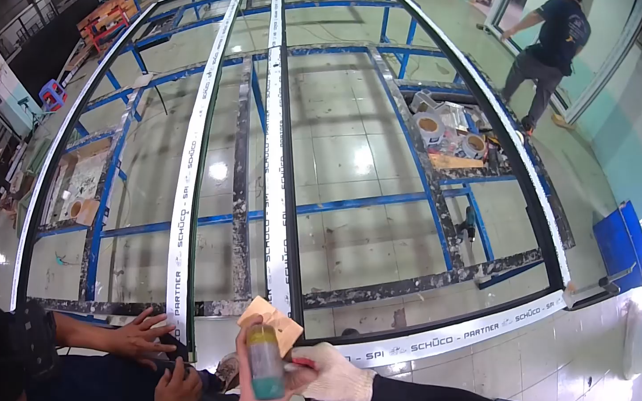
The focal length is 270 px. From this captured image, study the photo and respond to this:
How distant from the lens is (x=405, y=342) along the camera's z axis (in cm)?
56.1

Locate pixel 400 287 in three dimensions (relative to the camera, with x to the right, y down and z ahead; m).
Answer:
(0.213, 0.227, 0.676)

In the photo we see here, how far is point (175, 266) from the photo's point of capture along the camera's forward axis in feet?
2.096

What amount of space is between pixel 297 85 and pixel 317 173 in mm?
977

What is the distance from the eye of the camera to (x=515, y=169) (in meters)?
0.879

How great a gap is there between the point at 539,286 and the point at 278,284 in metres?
2.000

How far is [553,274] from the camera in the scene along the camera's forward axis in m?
0.659

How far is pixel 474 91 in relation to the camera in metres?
1.055

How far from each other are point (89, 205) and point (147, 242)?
0.865m

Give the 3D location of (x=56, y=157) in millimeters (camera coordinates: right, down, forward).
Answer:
(-1364, -268, 901)

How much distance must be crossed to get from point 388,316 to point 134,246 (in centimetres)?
167.7

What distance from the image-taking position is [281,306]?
0.593 metres

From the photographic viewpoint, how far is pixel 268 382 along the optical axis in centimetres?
24.1

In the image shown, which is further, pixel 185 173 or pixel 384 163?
pixel 384 163

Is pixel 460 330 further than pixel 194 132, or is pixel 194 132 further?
pixel 194 132

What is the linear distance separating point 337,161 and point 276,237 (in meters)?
1.255

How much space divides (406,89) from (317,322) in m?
1.238

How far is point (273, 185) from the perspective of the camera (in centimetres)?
75.2

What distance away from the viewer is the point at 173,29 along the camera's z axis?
1.554m

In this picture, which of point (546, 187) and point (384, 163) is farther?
point (384, 163)

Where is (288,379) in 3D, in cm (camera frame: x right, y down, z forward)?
(-3.8, 21.9, 28.3)

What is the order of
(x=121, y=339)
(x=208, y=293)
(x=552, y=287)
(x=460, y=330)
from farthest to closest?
(x=208, y=293) → (x=552, y=287) → (x=460, y=330) → (x=121, y=339)

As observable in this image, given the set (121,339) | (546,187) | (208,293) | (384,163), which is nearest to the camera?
(121,339)
